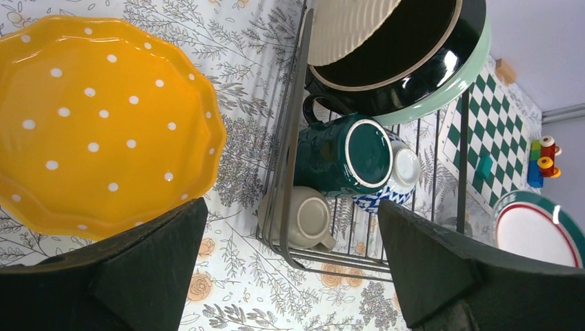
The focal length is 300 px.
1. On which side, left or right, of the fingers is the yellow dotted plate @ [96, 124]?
Confirmed: left.
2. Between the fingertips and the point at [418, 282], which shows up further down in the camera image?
The point at [418, 282] is further down in the camera image.
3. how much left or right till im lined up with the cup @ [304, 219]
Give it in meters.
My estimate is 0.012 meters to the right.
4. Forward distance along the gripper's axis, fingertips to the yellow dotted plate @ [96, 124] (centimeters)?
11.5 centimeters ahead.
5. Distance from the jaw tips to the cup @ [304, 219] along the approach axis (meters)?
Still 0.063 meters.
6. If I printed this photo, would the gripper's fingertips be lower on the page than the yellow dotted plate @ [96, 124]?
Yes.
